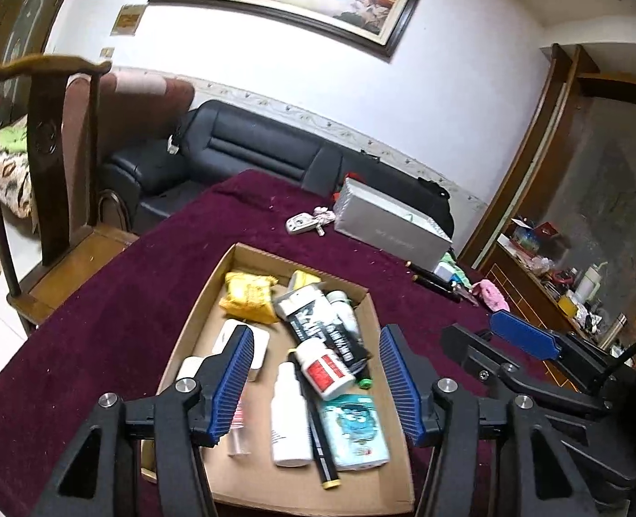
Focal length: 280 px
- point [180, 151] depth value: 136.7 centimeters.
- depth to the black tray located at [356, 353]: Black tray not found.
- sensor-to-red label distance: 22.5 centimeters.
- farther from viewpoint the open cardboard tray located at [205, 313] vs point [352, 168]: Point [352, 168].
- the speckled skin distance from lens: Not in the image.
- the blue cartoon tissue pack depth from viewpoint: 20.9 centimeters.
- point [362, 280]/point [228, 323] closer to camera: Point [228, 323].
